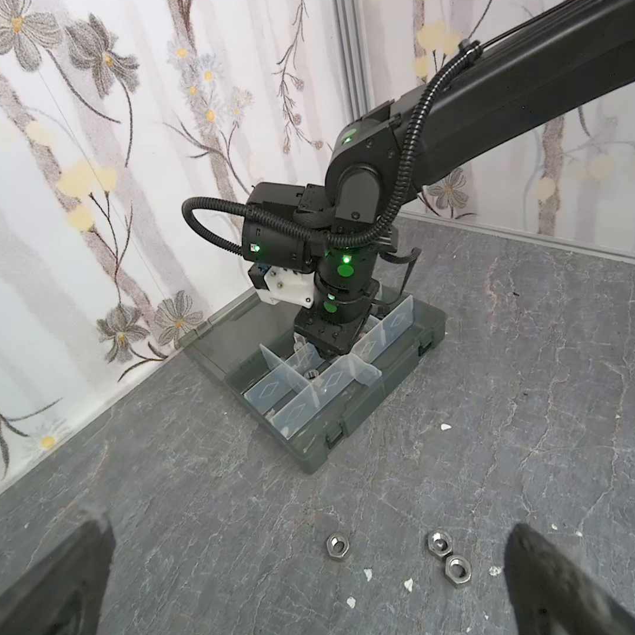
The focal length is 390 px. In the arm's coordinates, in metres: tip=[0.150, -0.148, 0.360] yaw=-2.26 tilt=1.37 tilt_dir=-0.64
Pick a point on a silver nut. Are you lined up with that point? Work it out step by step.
Silver nut: pixel (456, 568)
Going straight down, the gripper lands: below the picture
Offset right in the picture ≈ 0.074 m
Offset up in the picture ≈ 0.115 m
Picture right, in the arm's axes = (cos(yaw), sin(yaw)) = (cos(-2.26), sin(-2.26)) = (-0.636, -0.772)
Picture up, in the arm's axes = (-sin(yaw), cos(yaw)) = (0.772, -0.636)
Move = offset right * picture right + offset up * picture up = 0.074 * (-0.636, -0.772) + 0.115 * (0.772, -0.636) = (0.042, -0.130) m
Goal = tip + move = (0.150, -0.148) + (0.042, -0.130) = (0.192, -0.278) m
Length of the move = sqrt(0.042^2 + (-0.130)^2) = 0.137 m
Lined up (within 0.02 m)? 0.137 >= 0.02, so no
